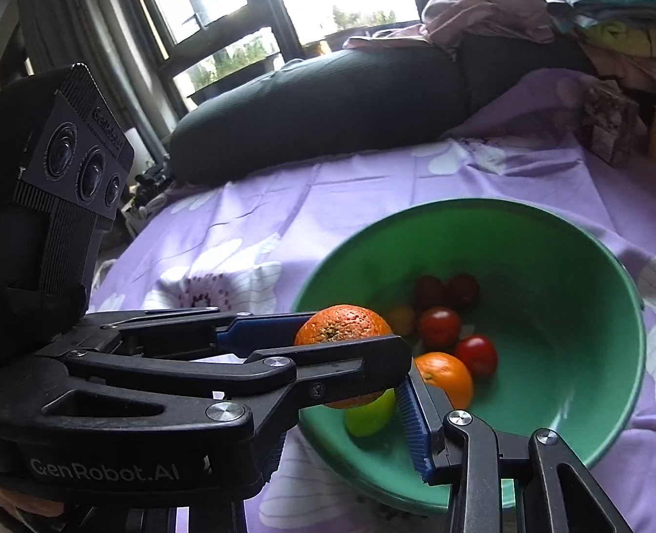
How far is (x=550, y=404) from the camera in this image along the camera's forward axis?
0.135 metres

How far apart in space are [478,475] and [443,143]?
19.48 inches

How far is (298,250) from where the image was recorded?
12.37 inches

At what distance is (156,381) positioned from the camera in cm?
5.7

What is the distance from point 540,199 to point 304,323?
12.33 inches

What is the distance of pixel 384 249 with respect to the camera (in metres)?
0.225

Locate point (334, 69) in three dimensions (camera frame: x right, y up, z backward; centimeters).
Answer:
(0.6, 39.6, -51.0)

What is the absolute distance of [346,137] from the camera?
547mm

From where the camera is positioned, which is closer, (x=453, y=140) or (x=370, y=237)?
(x=370, y=237)

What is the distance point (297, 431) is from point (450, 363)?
0.322 feet

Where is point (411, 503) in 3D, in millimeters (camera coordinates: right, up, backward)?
(29, -85, -81)

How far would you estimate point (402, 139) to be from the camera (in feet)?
1.692

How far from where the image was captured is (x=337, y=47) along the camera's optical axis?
41.63 inches

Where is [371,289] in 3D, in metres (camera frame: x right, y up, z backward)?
(0.034, -0.018, -0.232)

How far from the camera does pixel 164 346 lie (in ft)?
0.355

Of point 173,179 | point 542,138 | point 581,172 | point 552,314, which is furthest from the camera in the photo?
point 173,179

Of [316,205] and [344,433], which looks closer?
[344,433]

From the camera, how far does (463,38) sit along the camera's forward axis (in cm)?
40.2

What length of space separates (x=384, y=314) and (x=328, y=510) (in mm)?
148

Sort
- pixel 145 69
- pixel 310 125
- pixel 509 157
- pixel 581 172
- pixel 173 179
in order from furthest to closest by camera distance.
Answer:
pixel 145 69, pixel 173 179, pixel 310 125, pixel 509 157, pixel 581 172

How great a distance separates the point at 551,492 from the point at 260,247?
0.339 m

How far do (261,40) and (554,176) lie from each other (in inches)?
49.82

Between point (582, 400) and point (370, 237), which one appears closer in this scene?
point (582, 400)
